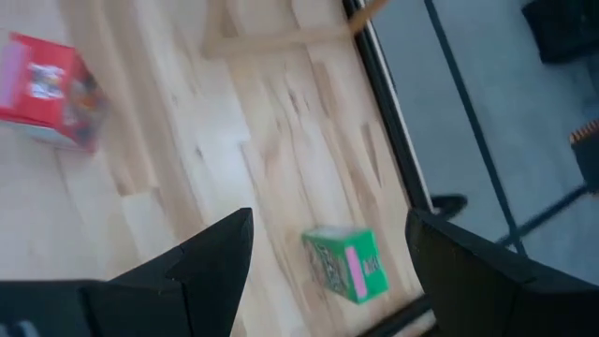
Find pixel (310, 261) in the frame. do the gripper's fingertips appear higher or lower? Higher
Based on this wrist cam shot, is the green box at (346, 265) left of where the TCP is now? No
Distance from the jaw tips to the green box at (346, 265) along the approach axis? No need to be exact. 7 in
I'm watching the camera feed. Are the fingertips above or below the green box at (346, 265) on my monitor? Above
